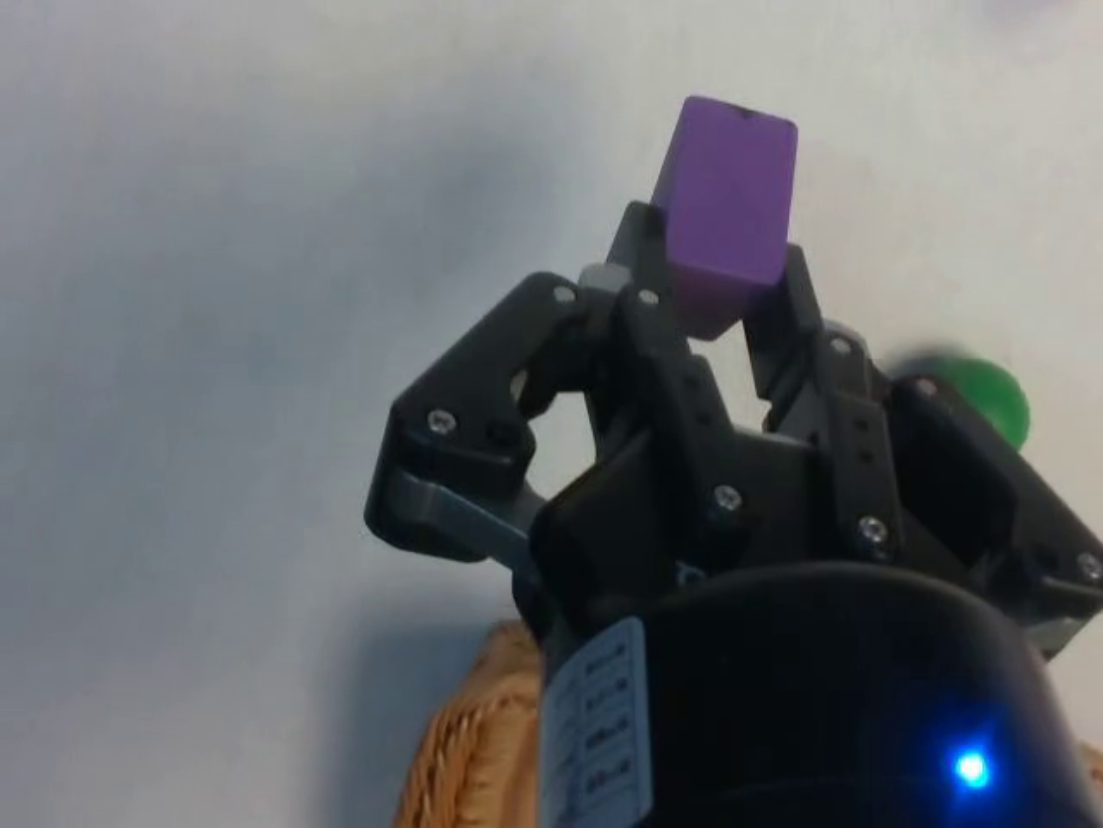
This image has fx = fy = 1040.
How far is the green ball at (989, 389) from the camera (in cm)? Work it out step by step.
Real size ≈ 3.3 cm
Endpoints: (957, 359), (1027, 425)
Size in the image = √((1027 − 957)² + (425 − 359)²) = 96 px
Distance from the camera = focal length × real size ÷ size in the image = 1040 × 3.3 ÷ 96 = 35.8 cm
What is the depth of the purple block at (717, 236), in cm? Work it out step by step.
Real size ≈ 4.9 cm
Endpoints: (707, 339), (731, 105)
Size in the image = √((731 − 707)² + (339 − 105)²) = 235 px
Distance from the camera = focal length × real size ÷ size in the image = 1040 × 4.9 ÷ 235 = 21.7 cm
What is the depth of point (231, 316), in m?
0.362
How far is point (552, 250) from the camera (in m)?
0.359
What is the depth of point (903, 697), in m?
0.105
